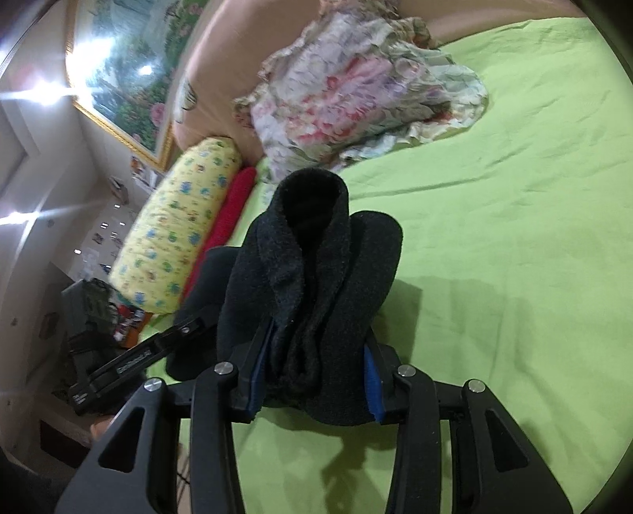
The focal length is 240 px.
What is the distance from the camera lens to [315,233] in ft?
0.430

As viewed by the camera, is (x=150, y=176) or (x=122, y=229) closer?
(x=150, y=176)

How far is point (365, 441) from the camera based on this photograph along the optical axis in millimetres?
141

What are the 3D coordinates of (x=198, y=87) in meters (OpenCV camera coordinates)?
(-0.279, -0.413, 0.422)

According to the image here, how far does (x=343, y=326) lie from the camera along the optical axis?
0.106 meters

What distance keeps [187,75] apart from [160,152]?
0.918m

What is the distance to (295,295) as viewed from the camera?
0.375 feet

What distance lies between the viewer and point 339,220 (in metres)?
0.114

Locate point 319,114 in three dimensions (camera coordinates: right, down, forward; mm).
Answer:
(7, -211, 309)

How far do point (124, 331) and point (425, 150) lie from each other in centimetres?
276.4

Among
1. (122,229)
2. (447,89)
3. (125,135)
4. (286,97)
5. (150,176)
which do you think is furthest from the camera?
(122,229)

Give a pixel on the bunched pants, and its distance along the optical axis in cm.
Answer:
(317,277), 11.6 cm

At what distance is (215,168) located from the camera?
22.53 inches

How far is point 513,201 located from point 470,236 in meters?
0.048

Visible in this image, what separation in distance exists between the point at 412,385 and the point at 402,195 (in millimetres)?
211

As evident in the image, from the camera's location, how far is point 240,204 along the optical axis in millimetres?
611

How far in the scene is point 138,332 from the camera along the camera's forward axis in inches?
75.60

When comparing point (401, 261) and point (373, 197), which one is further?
point (373, 197)
